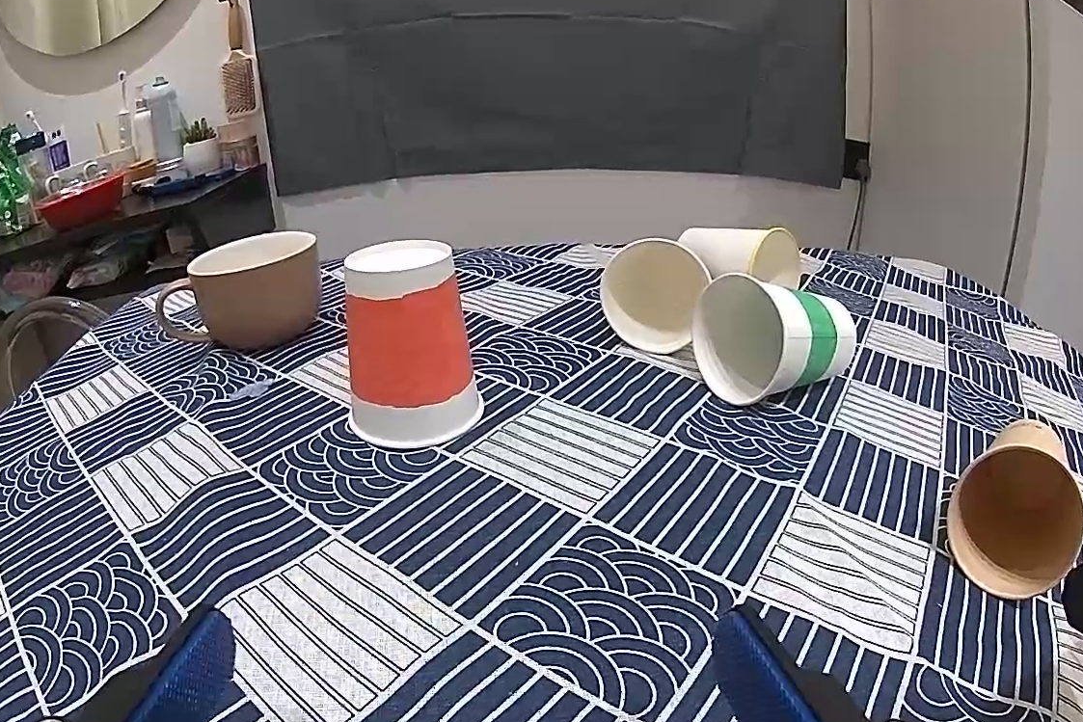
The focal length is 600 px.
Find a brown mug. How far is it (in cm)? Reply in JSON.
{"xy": [256, 289], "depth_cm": 37.5}
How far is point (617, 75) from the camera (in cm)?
90.9
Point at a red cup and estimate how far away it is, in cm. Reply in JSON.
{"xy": [410, 347], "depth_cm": 27.7}
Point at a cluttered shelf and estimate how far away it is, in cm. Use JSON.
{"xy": [87, 231], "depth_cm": 79.0}
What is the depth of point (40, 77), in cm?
82.6
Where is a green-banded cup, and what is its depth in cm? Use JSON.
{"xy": [771, 337], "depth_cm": 29.7}
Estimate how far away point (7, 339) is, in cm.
76.7
